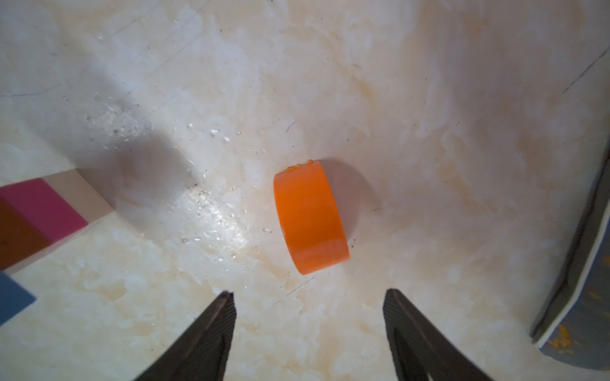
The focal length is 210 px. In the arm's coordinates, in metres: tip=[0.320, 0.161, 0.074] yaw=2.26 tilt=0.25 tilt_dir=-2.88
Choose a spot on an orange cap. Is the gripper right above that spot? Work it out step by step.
Orange cap: pixel (310, 220)
Where the gripper would land: (303, 270)
Error right in the image ≈ 0.003 m
Error up in the image ≈ 0.029 m
Image right, in the arm's axes = (cos(yaw), sin(yaw)) = (cos(2.26), sin(2.26)) = (-0.636, 0.772)
Image up, in the arm's axes = (-sin(yaw), cos(yaw)) = (-0.772, -0.636)
Move = error right · image right + error up · image up = 0.003 · (-0.636, 0.772) + 0.029 · (-0.772, -0.636) = (-0.024, -0.016) m
Goal = tip + move = (0.320, 0.161) + (-0.024, -0.016) = (0.296, 0.145) m
Distance to move = √((-0.024)² + (-0.016)²) = 0.029 m
Lined up (within 0.02 m)? 0.029 ≥ 0.02, so no
